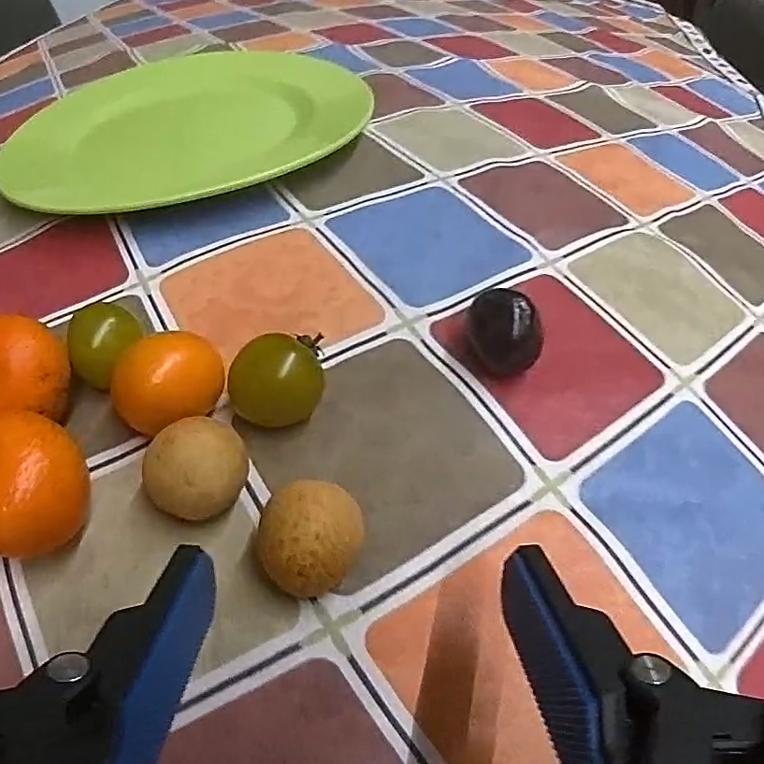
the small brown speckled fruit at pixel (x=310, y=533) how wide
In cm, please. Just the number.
2.4
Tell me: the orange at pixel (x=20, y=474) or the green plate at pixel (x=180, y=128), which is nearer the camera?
orange
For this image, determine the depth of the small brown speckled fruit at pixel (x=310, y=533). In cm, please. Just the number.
12.7
